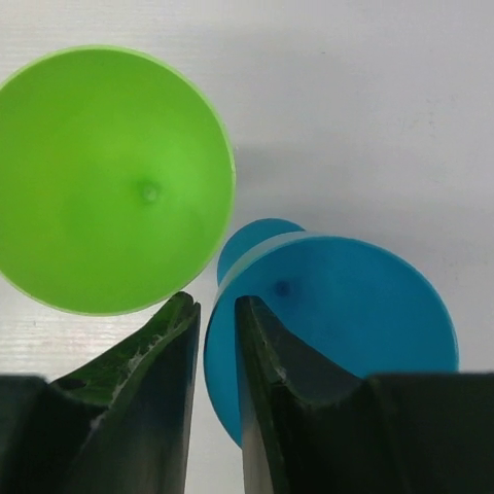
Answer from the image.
Input: Assuming the lens faces north, is the green cup at 100,169 west or east of the blue cup at 346,293?
A) east B) west
Output: B
Input: A robot computes the horizontal offset from the blue cup at 346,293 to the green cup at 100,169 in image pixels, with x increasing rightward. Is that offset positive or negative?
A) positive B) negative
Output: B
Input: Tearing strips off a print of this image starting at its top, which of the blue cup at 346,293 or the green cup at 100,169 is torn away first?
A) the green cup B) the blue cup
Output: A
Input: If this photo were turned upside down, which would then appear higher in it: the blue cup at 346,293 or the green cup at 100,169?
A) the green cup B) the blue cup
Output: B
